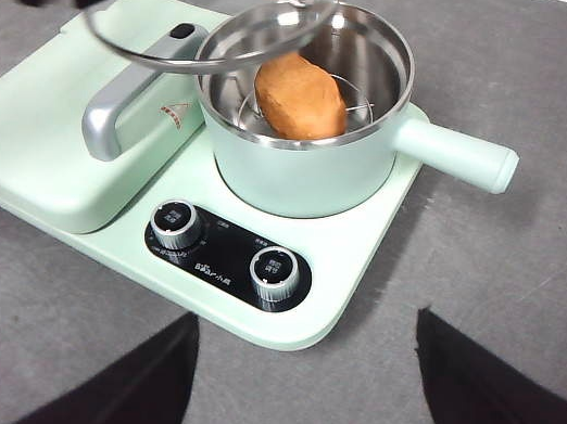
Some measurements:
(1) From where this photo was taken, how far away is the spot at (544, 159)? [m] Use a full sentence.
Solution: The camera is separated from the spot at (544, 159) by 0.474 meters.
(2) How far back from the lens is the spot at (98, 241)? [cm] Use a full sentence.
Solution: The distance between the lens and the spot at (98, 241) is 37.6 centimeters.
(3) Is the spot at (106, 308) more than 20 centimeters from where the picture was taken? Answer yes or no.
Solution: yes
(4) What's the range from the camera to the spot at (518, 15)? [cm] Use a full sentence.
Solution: From the lens, the spot at (518, 15) is about 61.0 centimeters away.
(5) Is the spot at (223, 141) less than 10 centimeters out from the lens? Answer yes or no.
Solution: no
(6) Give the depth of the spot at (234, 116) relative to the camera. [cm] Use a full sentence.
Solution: The distance between the lens and the spot at (234, 116) is 37.3 centimeters.
